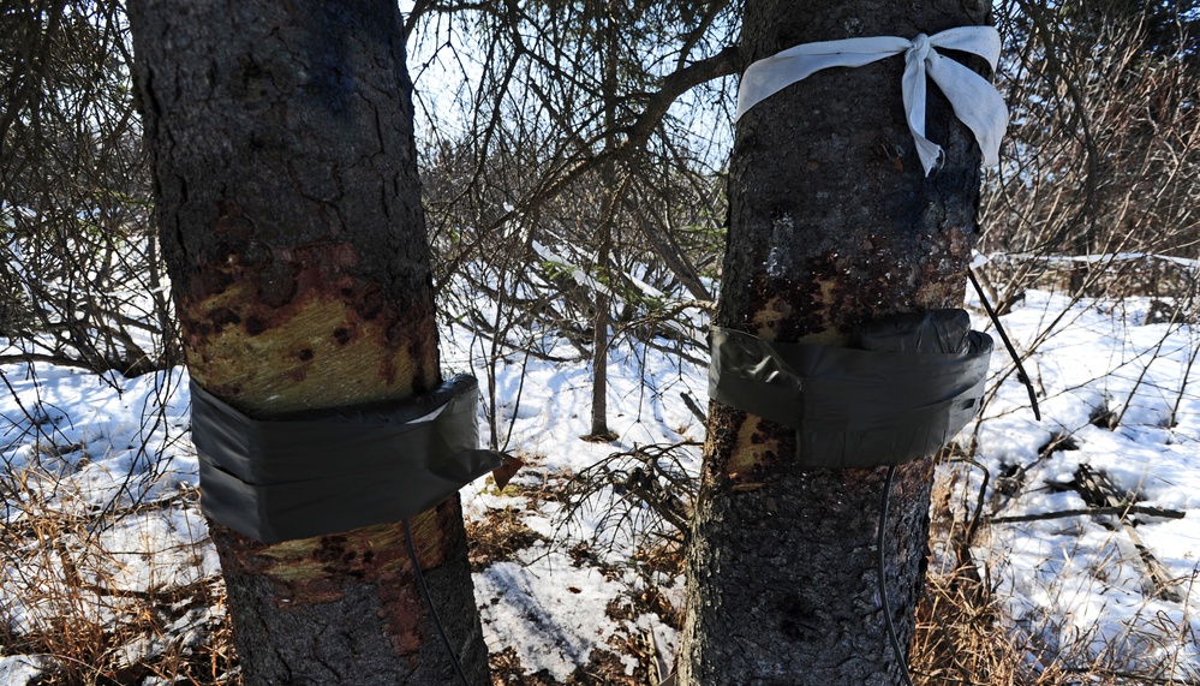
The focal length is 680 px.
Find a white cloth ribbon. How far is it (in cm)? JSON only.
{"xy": [917, 63], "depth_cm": 64.4}
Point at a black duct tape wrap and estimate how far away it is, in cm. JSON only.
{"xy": [335, 461], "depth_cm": 61.4}
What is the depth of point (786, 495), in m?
0.741
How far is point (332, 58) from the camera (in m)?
0.607
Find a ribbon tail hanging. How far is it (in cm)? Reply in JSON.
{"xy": [972, 103], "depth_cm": 66.4}
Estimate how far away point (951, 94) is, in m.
0.655
